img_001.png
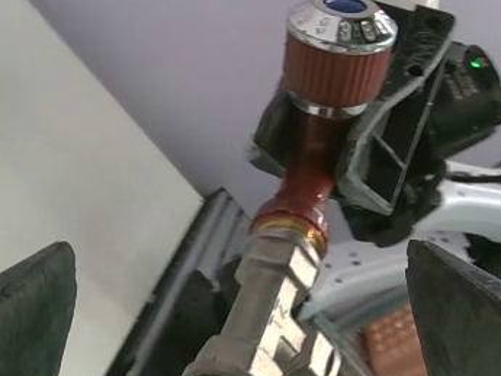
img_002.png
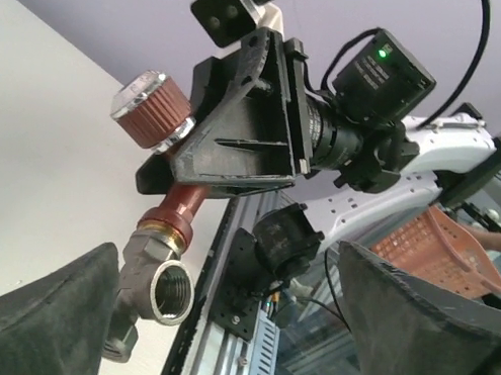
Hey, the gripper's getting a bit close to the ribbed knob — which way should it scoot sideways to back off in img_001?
Left
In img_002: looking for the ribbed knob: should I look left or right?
Left
